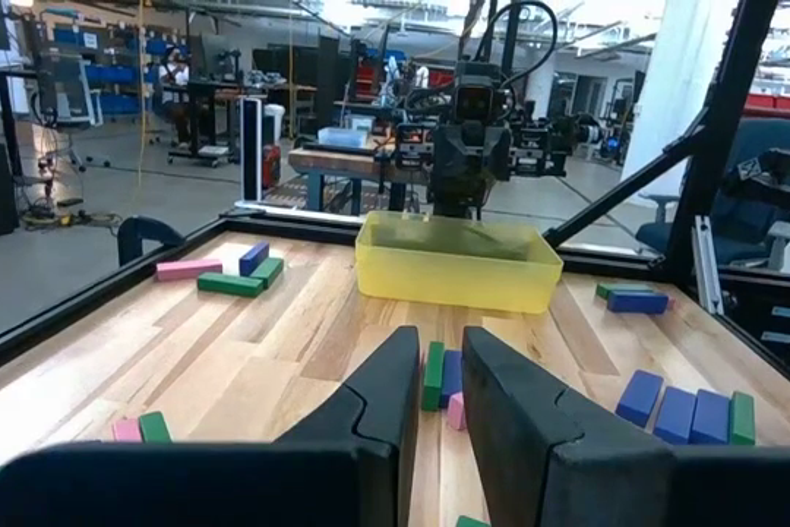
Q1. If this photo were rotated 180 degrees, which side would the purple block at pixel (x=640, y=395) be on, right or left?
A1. left

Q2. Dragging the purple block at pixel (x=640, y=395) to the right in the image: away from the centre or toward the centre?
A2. away from the centre

